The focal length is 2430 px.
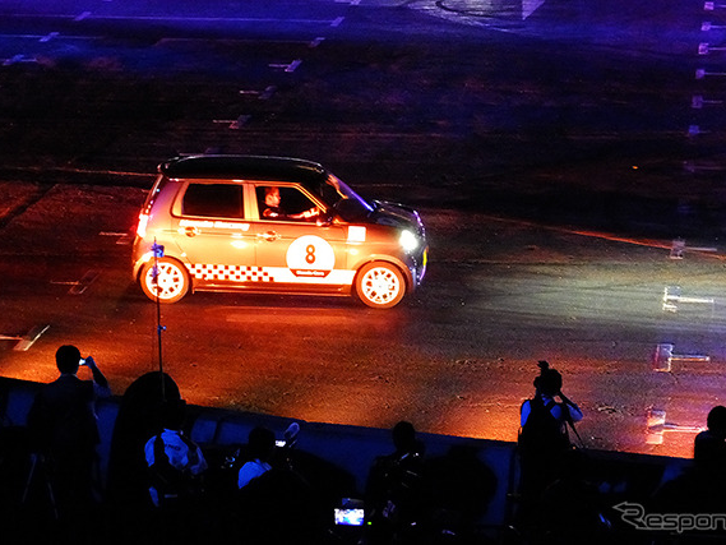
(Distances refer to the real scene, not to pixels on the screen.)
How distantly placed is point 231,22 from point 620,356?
32.6 meters

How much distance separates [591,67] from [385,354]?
2331 centimetres

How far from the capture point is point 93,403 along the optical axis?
1798 cm

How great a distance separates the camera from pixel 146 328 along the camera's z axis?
28.2 m

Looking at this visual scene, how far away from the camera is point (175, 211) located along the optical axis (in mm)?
29273

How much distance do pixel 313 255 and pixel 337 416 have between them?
5153mm

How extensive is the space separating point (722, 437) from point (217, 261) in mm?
13860

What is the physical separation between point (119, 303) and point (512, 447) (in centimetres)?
1171

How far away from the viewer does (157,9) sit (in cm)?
6052

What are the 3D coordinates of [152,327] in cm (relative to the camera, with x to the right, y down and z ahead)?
(-244, 64, 2820)

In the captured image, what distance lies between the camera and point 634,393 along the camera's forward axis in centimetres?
2490

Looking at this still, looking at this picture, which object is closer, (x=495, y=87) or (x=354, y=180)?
(x=354, y=180)

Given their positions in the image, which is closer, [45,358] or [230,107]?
[45,358]

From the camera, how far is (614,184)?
3764 centimetres

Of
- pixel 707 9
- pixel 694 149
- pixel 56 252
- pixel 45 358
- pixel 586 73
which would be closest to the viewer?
pixel 45 358

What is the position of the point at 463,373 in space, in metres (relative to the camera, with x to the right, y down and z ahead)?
(1.07, 1.07, 25.93)

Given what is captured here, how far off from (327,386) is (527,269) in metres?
6.66

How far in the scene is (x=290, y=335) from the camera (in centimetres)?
2802

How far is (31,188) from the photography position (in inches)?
1483

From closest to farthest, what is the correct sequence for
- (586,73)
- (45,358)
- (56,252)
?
(45,358) < (56,252) < (586,73)

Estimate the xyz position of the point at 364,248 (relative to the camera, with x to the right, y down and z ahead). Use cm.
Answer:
(2, -29, 2894)

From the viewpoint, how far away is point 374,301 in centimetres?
2930

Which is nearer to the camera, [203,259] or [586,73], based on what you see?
[203,259]
